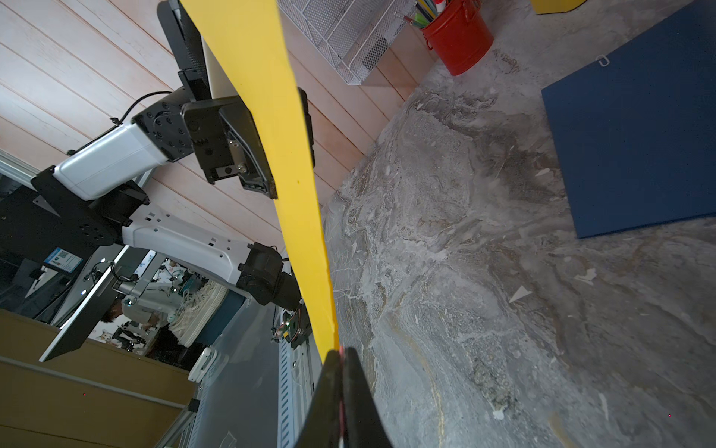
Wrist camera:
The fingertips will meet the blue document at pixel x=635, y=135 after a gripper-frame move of 27.5 cm to the right, 4.9 cm up and 18.5 cm forward.
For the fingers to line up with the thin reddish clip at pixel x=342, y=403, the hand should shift 0.1 cm to the left.
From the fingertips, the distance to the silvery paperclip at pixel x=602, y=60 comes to 42.3 cm.
